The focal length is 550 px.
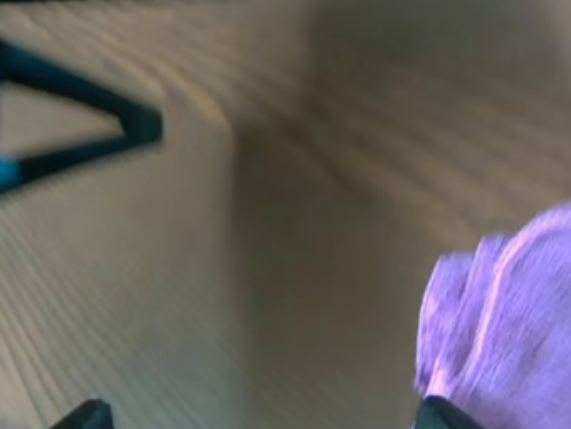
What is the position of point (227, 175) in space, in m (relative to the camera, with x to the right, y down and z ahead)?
(-0.031, -0.020, 0.286)

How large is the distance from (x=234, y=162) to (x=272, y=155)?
0.02m

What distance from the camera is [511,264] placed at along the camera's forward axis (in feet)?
0.66

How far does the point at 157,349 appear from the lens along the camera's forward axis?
0.26 m

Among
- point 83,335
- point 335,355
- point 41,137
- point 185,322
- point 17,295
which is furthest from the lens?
point 41,137

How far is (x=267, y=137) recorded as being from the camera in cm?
28.6

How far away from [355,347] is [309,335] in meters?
0.02

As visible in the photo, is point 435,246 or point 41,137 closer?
point 435,246

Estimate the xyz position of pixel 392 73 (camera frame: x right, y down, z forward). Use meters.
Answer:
(0.052, -0.069, 0.272)

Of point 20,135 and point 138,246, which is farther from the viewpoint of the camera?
point 20,135

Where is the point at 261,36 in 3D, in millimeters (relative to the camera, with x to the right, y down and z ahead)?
(-15, -104, 323)

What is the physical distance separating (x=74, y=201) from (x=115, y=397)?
13.0 centimetres

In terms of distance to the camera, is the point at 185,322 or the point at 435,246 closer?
the point at 435,246

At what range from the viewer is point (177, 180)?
0.30 metres

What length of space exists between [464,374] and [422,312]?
1.15 inches

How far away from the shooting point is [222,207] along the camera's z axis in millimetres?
278

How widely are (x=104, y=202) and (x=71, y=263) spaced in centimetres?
4.0

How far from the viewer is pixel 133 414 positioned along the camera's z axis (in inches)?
9.65

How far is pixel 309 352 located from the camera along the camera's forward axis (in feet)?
0.74

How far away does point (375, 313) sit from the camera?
22.2 cm

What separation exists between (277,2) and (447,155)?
0.504 feet

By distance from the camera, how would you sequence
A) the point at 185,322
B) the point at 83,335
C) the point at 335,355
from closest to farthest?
the point at 335,355 → the point at 185,322 → the point at 83,335

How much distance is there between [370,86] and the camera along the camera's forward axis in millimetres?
274
